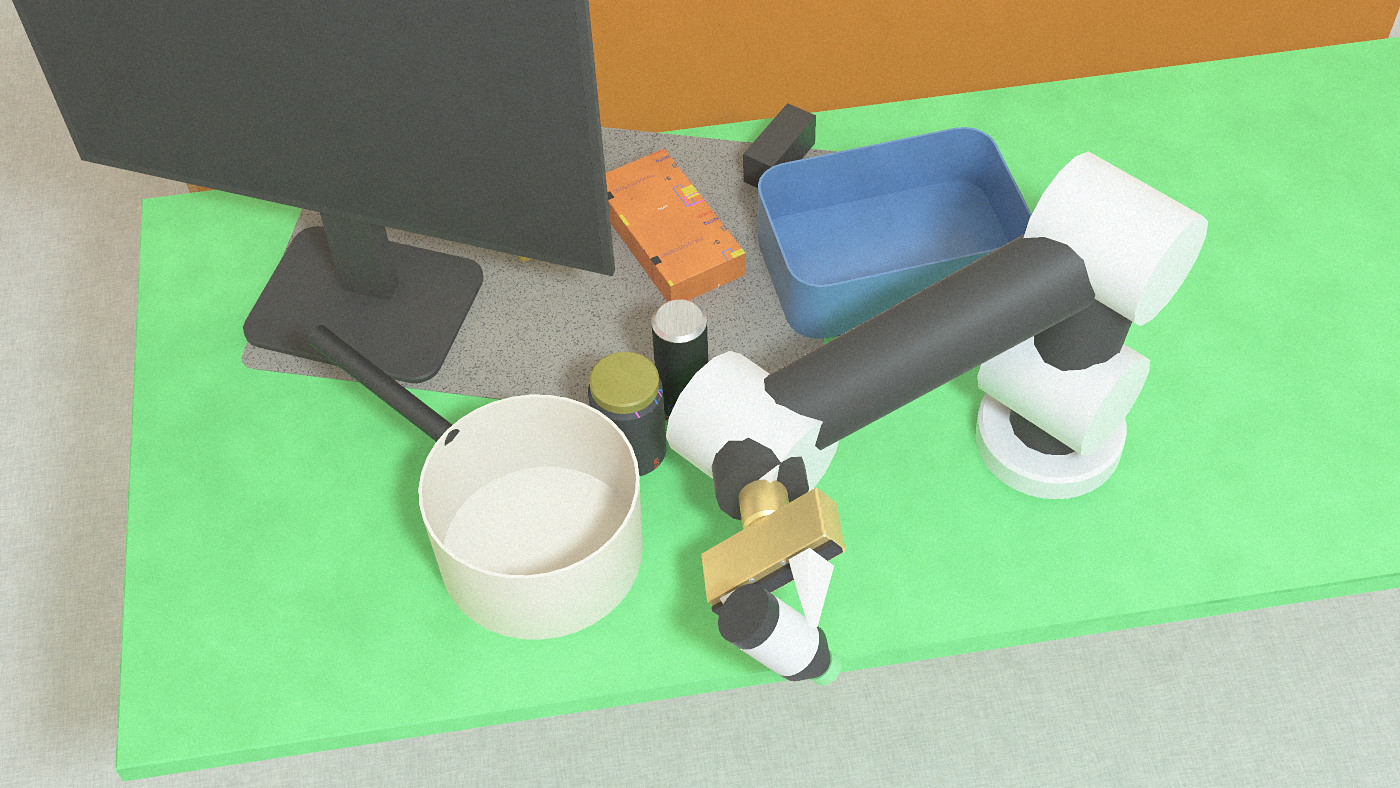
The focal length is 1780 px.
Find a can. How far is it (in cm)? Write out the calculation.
Pixel: (678, 346)
Opposite edges: (654, 359), (707, 355)
Span in the image = sqrt((707 - 654)**2 + (359 - 355)**2) = 53 px
Physical span ~ 5.1 cm
Distance = focal length * physical span / span in the image = 1780 * 5.1 / 53 = 171.3 cm
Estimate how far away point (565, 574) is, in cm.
155.6
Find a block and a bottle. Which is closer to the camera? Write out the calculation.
Block: at (780, 143), depth ~ 195.1 cm
Bottle: at (777, 636), depth ~ 143.4 cm
Comparison: 143.4 < 195.1
Closer to the camera: bottle
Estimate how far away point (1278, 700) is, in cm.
242.6
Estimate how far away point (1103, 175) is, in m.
1.536
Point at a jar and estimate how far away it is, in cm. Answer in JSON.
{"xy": [632, 404], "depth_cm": 165.0}
